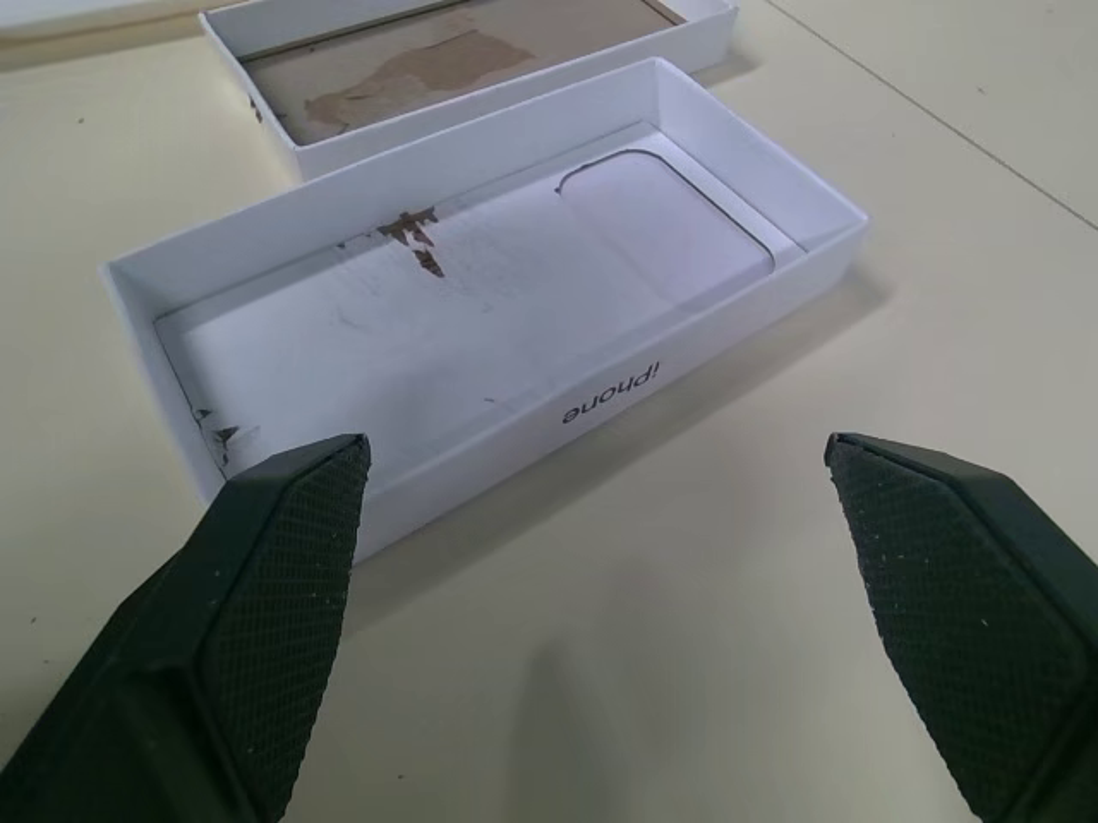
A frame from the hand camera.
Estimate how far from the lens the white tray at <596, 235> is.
23.5cm

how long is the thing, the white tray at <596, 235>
20.9cm

